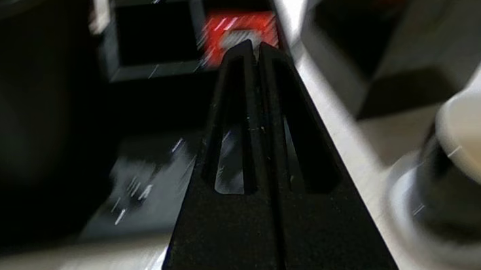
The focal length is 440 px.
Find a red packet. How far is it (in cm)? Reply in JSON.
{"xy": [234, 28], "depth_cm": 43.3}
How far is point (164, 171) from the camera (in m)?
0.37
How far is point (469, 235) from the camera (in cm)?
33.4
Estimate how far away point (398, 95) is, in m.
0.41
